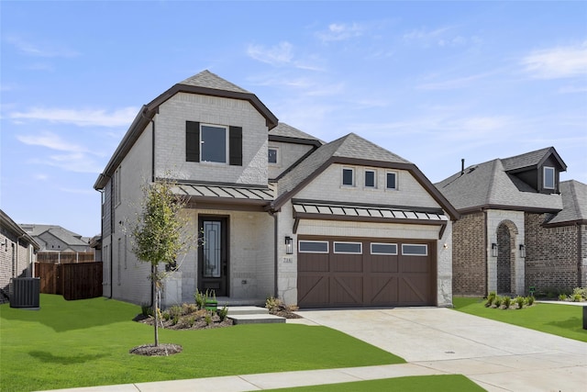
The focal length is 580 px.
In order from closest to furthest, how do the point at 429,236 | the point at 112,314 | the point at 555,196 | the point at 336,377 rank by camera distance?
the point at 336,377 → the point at 112,314 → the point at 429,236 → the point at 555,196

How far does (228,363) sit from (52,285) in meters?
25.8

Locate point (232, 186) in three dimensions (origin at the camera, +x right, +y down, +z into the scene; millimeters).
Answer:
(-2198, -330, 20781)

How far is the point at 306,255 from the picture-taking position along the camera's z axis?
2053 cm

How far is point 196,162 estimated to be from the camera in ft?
66.8

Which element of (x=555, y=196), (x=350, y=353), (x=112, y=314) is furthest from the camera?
(x=555, y=196)

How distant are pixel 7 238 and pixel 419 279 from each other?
60.7ft

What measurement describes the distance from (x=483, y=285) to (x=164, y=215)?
1840cm

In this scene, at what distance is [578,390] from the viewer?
10.0 m

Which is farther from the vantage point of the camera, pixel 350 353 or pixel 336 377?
pixel 350 353

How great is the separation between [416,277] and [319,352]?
10555mm

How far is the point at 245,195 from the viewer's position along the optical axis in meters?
20.0

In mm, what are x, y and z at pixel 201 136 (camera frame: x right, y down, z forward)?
(-3294, -2130, 20609)

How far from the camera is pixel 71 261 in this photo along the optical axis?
48625 millimetres

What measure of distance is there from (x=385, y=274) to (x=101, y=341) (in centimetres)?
1185

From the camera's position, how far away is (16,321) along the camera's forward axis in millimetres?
16797

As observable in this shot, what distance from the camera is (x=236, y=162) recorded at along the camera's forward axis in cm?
2112

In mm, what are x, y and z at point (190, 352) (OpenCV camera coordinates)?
(-2158, 3280, 12062)

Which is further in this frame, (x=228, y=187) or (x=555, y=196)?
(x=555, y=196)

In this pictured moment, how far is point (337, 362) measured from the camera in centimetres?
1209

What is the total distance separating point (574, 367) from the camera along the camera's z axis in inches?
483

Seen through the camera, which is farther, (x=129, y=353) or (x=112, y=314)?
(x=112, y=314)

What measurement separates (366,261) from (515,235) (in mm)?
9810
